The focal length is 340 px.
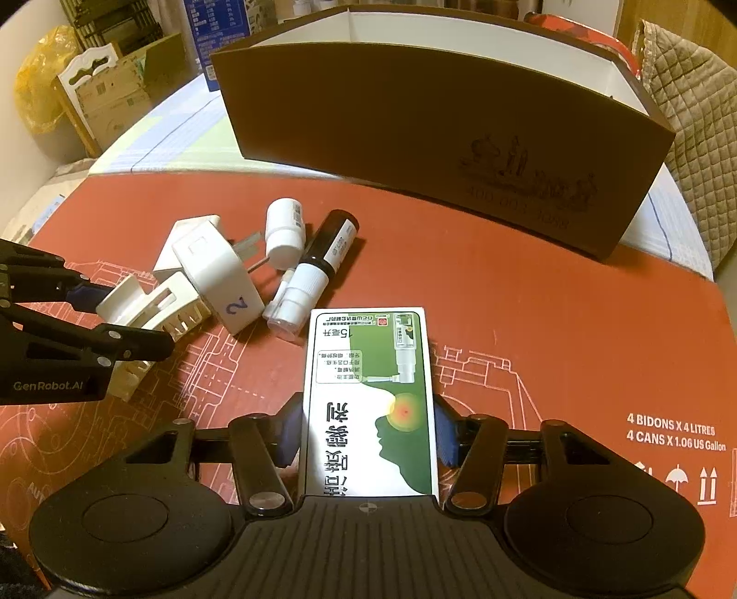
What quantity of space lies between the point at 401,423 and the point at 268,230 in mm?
156

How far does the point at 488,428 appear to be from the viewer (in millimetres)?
87

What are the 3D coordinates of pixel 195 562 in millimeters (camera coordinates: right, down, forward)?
(-27, 38, 38)

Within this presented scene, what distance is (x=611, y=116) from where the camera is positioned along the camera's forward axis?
12.9 cm

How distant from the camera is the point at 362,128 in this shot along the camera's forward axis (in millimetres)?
221

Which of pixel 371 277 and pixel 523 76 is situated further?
pixel 371 277

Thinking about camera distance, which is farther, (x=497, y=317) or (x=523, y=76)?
(x=497, y=317)

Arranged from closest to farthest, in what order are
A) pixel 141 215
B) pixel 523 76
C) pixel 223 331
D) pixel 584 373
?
pixel 523 76
pixel 584 373
pixel 223 331
pixel 141 215

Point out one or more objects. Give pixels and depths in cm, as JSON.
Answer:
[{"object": "green-and-white medicine box", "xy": [369, 401], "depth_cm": 12.6}, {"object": "dark spray bottle", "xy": [323, 258], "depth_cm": 19.9}]

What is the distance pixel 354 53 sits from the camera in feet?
0.555

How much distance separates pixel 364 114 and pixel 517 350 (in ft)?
0.605

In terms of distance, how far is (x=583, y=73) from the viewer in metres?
0.260

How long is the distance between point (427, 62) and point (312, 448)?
20.7 cm

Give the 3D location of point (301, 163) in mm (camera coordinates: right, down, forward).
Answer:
(-59, -137, 278)

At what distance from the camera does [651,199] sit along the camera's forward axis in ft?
0.832

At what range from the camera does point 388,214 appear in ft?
0.816

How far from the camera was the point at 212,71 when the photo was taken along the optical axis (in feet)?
1.301

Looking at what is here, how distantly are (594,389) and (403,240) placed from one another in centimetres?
15.8
